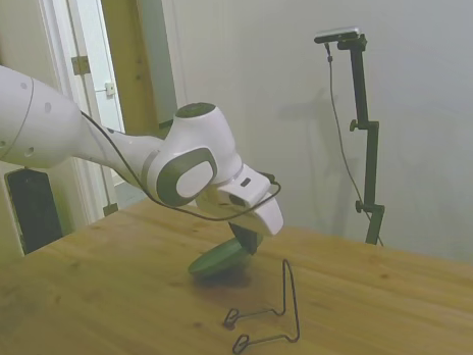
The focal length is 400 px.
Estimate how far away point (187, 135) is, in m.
0.63
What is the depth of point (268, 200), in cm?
69.2
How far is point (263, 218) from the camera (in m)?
0.68
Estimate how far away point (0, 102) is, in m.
0.43
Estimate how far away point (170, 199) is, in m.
0.62
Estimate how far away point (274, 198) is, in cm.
69.9
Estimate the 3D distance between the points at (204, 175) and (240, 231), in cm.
21.5
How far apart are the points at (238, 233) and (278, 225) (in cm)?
12.3
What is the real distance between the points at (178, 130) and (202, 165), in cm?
6.8
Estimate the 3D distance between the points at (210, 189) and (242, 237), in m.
0.16
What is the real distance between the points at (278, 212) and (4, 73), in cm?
47.6
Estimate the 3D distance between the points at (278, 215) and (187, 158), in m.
0.21
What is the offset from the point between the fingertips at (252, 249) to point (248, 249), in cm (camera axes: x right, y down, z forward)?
-1.0, -0.3, -1.4
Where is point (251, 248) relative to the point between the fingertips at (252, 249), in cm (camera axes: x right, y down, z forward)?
-0.5, -0.8, -2.3
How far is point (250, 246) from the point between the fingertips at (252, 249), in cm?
3.2
